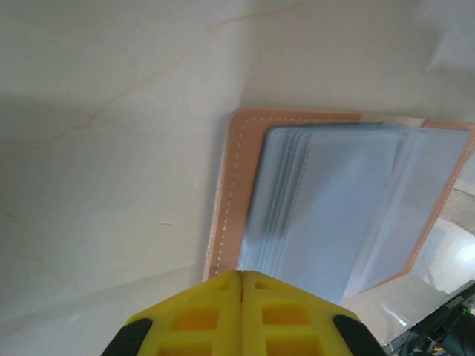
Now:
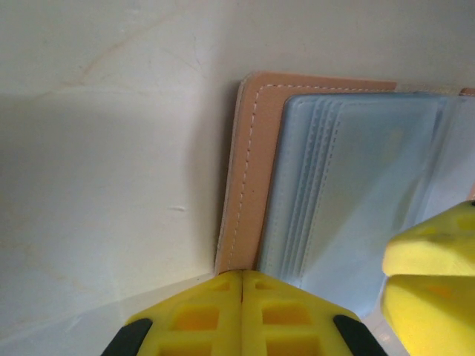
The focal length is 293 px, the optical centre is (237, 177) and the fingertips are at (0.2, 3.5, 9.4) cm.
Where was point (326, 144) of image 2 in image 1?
[296, 168]
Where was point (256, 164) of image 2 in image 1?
[240, 182]
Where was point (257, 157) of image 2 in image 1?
[242, 176]
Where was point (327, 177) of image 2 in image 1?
[298, 194]
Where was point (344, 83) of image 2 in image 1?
[316, 115]
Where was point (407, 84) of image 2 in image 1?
[373, 115]
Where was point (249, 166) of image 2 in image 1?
[234, 184]
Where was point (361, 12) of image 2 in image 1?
[330, 58]
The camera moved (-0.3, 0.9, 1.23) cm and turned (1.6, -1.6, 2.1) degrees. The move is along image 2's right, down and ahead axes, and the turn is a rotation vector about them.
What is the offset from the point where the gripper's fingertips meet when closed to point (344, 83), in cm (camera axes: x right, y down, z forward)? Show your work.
In image 1: (316, 115)
Lens distortion: small
Without the rotation = (316, 115) rotated by (-1.6, 1.6, -2.1) degrees = (322, 120)
Shift in y = 120 - 83 = 37 px
Pixels from centre = 120 - 177 = -57 px
Depth = (focal length * move down - pixels from centre * move ahead) / shift = (293 * 0.9 - (-57) * 1.23) / 37 = (263.7 - (-70.11)) / 37 = 333.81 / 37 = 9.0 cm
Right of the camera = (x - centre x) * depth / focal length = (344 - 237) * 9.0 / 293 = 3.3 cm
Down from the camera = (y - centre y) * depth / focal length = (83 - 177) * 9.0 / 293 = -2.9 cm
From the fingertips = (right, down, depth) - fingertips = (3.3, -2.9, 9.0) - (0.2, 3.5, 9.4) = (3.1, -6.4, -0.4) cm
If I closed now, would that point be between the fingertips? no
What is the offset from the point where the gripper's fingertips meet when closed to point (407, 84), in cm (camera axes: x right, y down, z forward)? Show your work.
In image 1: (373, 115)
Lens distortion: small
Without the rotation = (373, 115) rotated by (-1.6, 1.6, -2.1) degrees = (380, 118)
Shift in y = 118 - 84 = 34 px
Pixels from centre = 118 - 177 = -59 px
Depth = (focal length * move down - pixels from centre * move ahead) / shift = (293 * 0.9 - (-59) * 1.23) / 34 = (263.7 - (-72.57)) / 34 = 336.27 / 34 = 9.9 cm
Right of the camera = (x - centre x) * depth / focal length = (407 - 237) * 9.9 / 293 = 5.7 cm
Down from the camera = (y - centre y) * depth / focal length = (84 - 177) * 9.9 / 293 = -3.1 cm
From the fingertips = (right, down, depth) - fingertips = (5.7, -3.1, 9.9) - (0.2, 3.5, 9.4) = (5.5, -6.6, 0.5) cm
If I closed now, would that point be between the fingertips? no
